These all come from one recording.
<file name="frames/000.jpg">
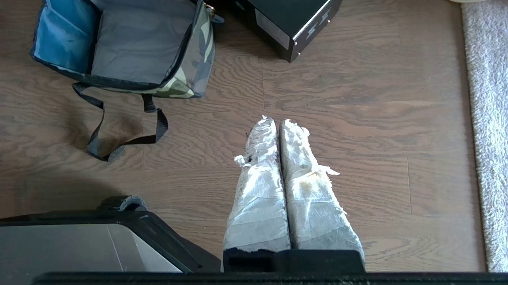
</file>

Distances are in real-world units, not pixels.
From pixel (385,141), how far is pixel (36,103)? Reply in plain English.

Close to 85.6 centimetres.

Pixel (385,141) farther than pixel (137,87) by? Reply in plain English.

It's 10.6 centimetres farther away.

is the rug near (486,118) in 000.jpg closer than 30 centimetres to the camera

No.

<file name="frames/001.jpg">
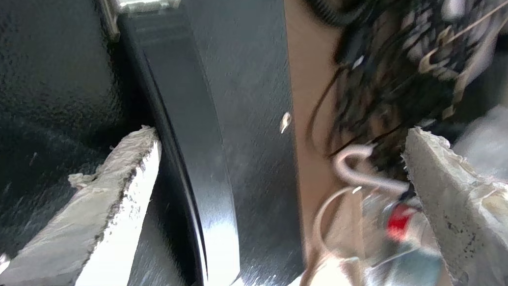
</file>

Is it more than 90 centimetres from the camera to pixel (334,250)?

No.

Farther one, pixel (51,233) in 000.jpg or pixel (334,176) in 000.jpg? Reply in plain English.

Pixel (334,176) in 000.jpg is further away.

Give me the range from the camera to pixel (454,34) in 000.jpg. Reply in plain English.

The camera is 56.8 centimetres from pixel (454,34) in 000.jpg.

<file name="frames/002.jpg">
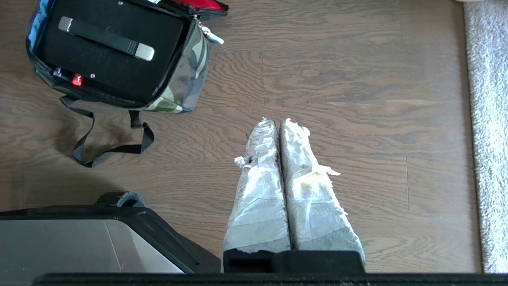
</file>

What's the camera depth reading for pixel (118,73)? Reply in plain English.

Roughly 47.7 centimetres.

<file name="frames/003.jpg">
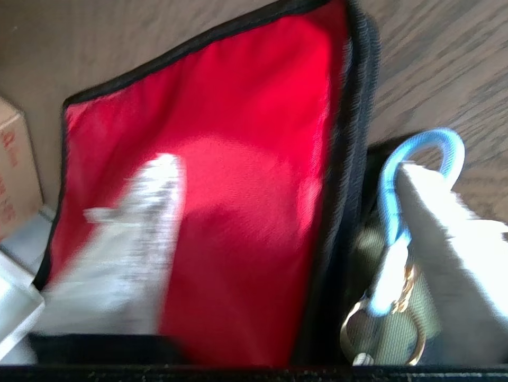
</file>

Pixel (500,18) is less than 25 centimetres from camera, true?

Yes.

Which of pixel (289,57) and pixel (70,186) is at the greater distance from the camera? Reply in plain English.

Pixel (70,186) is the more distant one.

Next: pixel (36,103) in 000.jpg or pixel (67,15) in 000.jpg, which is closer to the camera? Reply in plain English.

pixel (67,15) in 000.jpg

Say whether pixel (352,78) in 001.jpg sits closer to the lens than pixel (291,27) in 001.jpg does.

No.

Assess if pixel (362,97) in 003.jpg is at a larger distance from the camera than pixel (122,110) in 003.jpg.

No.

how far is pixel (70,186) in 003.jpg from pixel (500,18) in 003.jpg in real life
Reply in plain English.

Just about 32.0 centimetres.

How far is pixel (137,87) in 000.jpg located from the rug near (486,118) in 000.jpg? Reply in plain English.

Just about 72.7 centimetres.

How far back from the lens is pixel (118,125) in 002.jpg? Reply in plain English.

62.6 centimetres, roughly.

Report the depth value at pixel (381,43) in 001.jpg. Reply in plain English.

It's 52.5 centimetres away.

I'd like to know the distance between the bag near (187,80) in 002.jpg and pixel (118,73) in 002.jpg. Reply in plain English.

Somewhere around 12.5 centimetres.

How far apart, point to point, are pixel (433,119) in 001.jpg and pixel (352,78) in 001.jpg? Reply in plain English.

Close to 25.8 centimetres.

